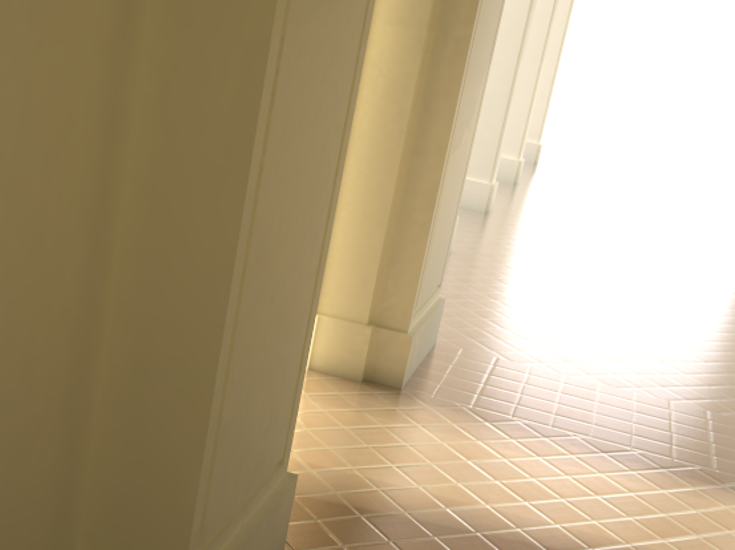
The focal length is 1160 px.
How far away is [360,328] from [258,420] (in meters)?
3.74

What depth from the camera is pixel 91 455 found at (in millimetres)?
4391

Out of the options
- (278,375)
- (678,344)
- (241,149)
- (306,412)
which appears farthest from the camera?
(678,344)

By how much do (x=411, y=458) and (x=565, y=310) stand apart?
5.30 metres

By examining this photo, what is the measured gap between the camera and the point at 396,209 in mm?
8571

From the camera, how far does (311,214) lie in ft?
16.5

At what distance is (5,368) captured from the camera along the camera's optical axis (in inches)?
141

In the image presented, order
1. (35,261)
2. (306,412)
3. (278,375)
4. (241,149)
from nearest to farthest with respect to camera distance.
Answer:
(35,261) → (241,149) → (278,375) → (306,412)

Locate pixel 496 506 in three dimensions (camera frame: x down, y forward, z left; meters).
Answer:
(1.40, 6.95, -0.78)

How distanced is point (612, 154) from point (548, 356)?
2059 cm

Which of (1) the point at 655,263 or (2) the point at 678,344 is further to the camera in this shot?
(1) the point at 655,263

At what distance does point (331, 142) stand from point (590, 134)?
101 feet

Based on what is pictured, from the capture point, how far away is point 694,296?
47.1 ft

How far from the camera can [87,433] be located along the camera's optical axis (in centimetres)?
432

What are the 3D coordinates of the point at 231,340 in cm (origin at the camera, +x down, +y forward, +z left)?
(25, 433, 51)

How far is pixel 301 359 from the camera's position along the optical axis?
5.52 m

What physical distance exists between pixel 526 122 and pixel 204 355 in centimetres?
1741

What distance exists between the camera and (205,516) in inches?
177

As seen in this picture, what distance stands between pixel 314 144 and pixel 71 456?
1.59 metres

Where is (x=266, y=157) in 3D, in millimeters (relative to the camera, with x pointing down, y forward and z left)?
(-414, 4191, 361)

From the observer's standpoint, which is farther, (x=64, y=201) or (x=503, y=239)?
(x=503, y=239)

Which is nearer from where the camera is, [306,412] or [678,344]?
[306,412]

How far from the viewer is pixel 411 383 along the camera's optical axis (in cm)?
895
